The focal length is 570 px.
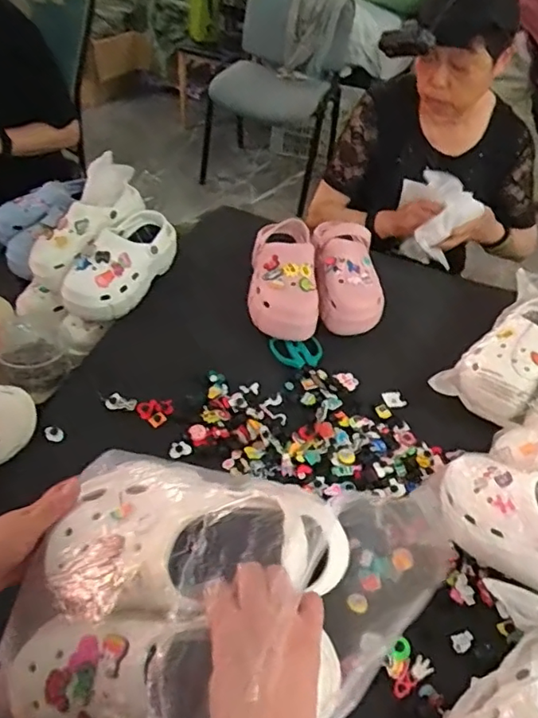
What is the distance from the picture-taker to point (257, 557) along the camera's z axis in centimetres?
41.0

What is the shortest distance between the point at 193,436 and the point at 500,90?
6.590 feet

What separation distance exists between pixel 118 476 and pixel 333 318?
52.7cm

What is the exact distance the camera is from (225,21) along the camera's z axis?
2279 millimetres

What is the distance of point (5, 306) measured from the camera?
914 millimetres

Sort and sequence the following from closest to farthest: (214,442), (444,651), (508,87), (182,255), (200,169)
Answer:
(444,651) → (214,442) → (182,255) → (508,87) → (200,169)

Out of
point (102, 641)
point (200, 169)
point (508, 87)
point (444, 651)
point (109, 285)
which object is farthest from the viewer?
point (200, 169)

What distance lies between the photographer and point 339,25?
2.168 metres

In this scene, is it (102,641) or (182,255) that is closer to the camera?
(102,641)

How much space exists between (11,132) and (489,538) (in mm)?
1228

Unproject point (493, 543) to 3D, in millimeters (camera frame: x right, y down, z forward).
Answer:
(267, 219, 672)

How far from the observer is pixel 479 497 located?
687 millimetres

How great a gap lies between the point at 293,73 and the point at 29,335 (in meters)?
1.794

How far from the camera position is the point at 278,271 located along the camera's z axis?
3.087 ft

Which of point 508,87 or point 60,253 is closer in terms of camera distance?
point 60,253

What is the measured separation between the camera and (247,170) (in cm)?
274.2

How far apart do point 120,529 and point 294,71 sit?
2208 mm

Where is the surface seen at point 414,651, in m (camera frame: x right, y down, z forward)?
(0.166, 0.335, 0.649)

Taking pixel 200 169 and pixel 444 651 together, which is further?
pixel 200 169

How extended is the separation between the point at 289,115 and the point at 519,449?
6.796ft

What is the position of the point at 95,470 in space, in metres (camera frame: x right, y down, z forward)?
(-0.170, 0.109, 0.555)

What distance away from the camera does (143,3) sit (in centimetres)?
220.8

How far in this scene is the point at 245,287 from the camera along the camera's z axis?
0.985 meters
